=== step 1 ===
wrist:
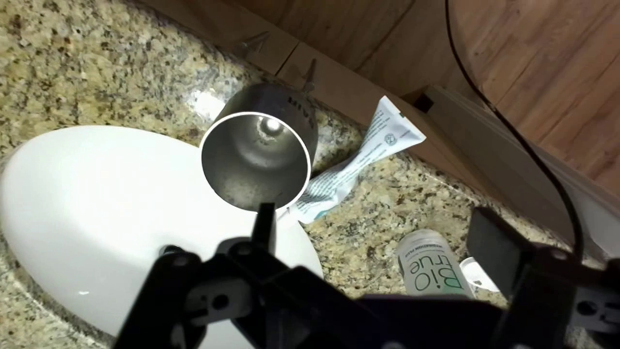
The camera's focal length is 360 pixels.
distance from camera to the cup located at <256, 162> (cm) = 35.2
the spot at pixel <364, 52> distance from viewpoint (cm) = 113.7
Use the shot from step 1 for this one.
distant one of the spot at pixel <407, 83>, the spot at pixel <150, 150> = spot at pixel <407, 83>
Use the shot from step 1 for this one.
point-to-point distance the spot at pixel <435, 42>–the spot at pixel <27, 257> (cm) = 112.9
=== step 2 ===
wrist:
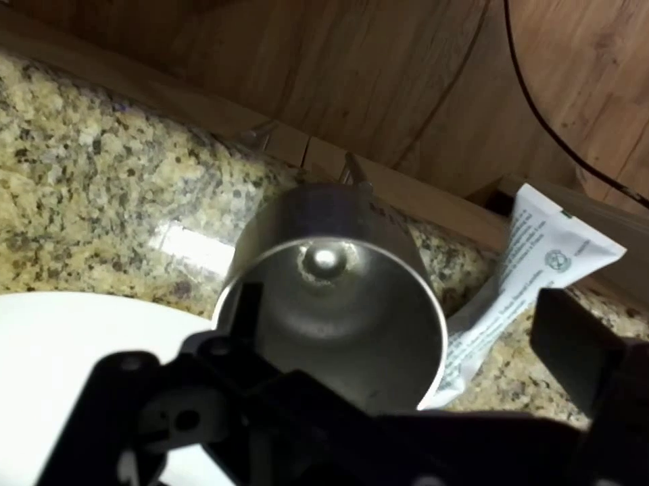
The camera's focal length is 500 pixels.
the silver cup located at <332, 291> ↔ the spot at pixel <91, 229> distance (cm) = 14.1
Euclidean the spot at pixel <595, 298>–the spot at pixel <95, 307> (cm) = 28.8
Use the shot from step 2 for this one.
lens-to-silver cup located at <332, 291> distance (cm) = 27.3
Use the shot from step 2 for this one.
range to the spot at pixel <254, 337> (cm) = 12.6
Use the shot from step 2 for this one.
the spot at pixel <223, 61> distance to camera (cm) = 107.6
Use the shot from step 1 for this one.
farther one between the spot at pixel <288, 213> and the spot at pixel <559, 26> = spot at pixel <559, 26>
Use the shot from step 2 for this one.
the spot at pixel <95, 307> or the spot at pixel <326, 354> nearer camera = spot at pixel <326, 354>
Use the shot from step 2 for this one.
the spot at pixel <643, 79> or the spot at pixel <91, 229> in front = spot at pixel <91, 229>
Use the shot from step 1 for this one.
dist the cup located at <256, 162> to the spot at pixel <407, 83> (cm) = 94.5
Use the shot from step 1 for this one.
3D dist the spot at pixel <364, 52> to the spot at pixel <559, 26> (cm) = 58.3
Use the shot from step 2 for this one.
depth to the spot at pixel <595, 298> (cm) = 28.5
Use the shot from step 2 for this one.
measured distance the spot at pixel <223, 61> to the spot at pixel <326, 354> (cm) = 96.6
